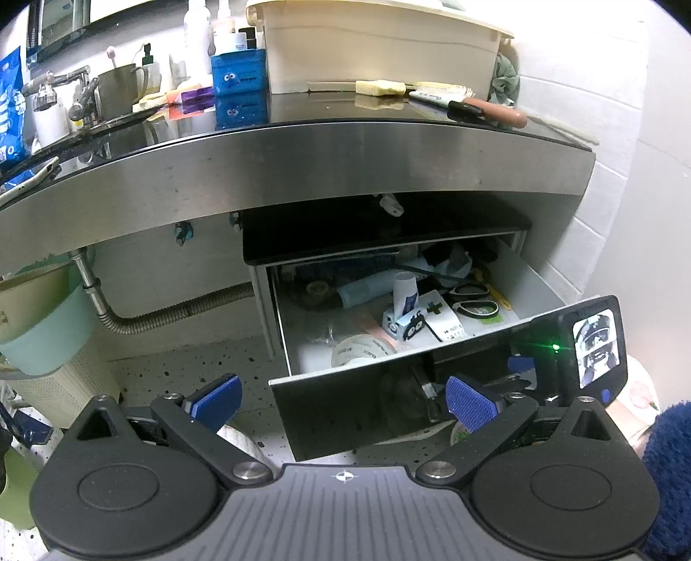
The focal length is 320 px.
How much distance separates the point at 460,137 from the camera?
10.51 inches

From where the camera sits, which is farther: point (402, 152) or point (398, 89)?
point (398, 89)

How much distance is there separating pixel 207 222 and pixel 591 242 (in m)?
0.82

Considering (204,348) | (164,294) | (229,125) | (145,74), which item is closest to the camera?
(229,125)

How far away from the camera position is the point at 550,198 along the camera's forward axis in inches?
17.00

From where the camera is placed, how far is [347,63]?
14.43 inches

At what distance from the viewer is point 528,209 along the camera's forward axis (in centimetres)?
48.9

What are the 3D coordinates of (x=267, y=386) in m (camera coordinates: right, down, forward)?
(-0.235, 0.256, 0.919)

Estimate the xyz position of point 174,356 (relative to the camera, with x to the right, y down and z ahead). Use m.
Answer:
(-0.592, 0.191, 0.983)

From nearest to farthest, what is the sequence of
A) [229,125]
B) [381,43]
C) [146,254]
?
[229,125] → [381,43] → [146,254]

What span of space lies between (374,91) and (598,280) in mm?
418

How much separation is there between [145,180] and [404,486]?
27.4cm

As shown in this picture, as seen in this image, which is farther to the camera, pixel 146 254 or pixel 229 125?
pixel 146 254

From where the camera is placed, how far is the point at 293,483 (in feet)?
0.19

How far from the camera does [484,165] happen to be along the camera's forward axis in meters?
0.29

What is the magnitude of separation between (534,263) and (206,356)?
0.97 meters

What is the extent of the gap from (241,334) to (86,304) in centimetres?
58.2

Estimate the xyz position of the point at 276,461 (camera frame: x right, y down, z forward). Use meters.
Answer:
(-0.181, 0.415, 0.744)

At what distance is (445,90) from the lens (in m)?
0.34

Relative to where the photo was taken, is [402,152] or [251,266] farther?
[251,266]

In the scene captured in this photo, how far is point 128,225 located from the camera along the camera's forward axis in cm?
23.2

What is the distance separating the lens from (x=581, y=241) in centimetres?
38.9

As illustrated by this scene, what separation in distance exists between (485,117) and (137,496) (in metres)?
0.40
